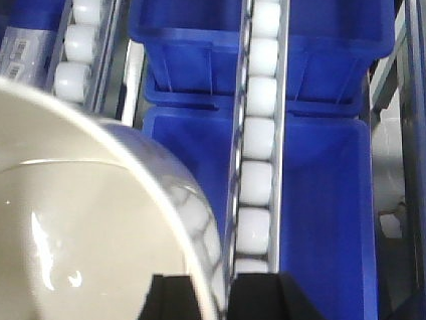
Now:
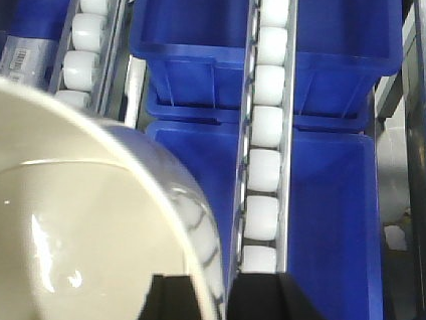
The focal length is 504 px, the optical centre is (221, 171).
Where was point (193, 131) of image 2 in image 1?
[190, 116]
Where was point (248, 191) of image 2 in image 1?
[243, 159]
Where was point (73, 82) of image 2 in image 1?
[74, 55]
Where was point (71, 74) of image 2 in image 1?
[72, 48]
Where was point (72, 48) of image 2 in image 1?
[73, 23]
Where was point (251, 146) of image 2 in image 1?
[246, 116]
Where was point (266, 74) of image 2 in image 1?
[261, 48]
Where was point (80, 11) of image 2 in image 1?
out of view
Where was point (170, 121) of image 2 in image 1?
[168, 107]
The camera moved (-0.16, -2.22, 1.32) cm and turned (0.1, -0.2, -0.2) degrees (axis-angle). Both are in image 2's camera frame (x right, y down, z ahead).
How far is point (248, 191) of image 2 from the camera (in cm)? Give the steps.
Same point in image 1: (243, 159)
Lens distortion: small
Without the rotation = (243, 159) rotated by (-0.1, 0.2, 0.2) degrees = (245, 160)
Parallax in y = 160 − 191 = -31 px
Pixels from centre = 160 − 171 = -11 px
Depth = (focal length × move down − pixels from centre × move ahead) / parallax = (504 × (-2.22) − (-11) × 1.32) / (-31) = (-1118.88 − (-14.52)) / (-31) = -1104.36 / (-31) = 35.6 cm
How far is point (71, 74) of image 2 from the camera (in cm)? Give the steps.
Same point in image 1: (72, 48)
Lens distortion: small
Without the rotation = (72, 48) rotated by (-0.1, 0.2, 0.2) degrees = (74, 49)
Parallax in y = 49 − 74 = -25 px
Pixels from centre = 49 − 171 = -122 px
Depth = (focal length × move down − pixels from centre × move ahead) / parallax = (504 × (-2.22) − (-122) × 1.32) / (-25) = (-1118.88 − (-161.04)) / (-25) = -957.84 / (-25) = 38.3 cm
